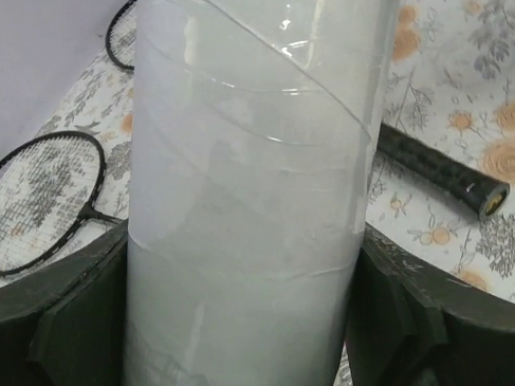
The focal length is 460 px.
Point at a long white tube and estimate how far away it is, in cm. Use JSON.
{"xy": [258, 123], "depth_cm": 7.3}
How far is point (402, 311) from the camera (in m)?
0.088
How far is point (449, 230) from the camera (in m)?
0.320
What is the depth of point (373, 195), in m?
0.363
